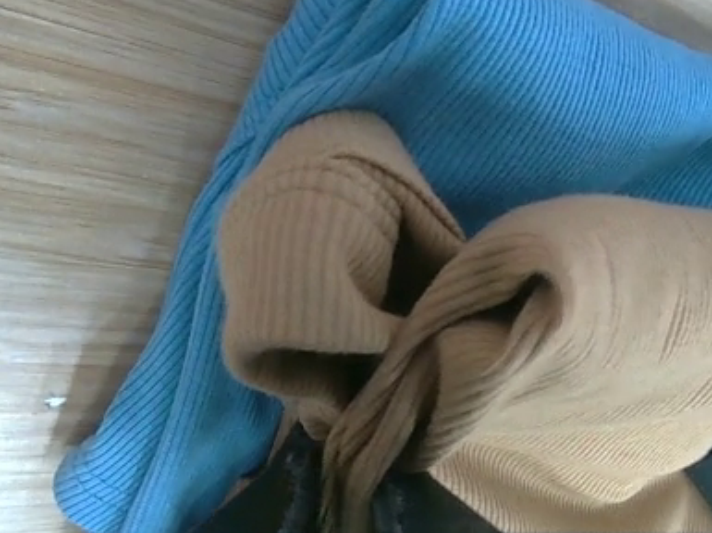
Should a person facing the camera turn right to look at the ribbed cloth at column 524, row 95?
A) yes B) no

B) no

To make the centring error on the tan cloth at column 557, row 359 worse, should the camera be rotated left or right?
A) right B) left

B) left

